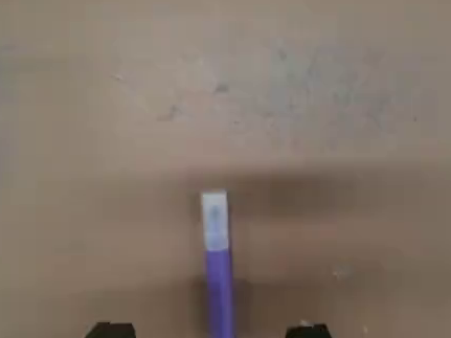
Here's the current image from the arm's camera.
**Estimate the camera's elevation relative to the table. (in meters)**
0.251

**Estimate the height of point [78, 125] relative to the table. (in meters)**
0.000

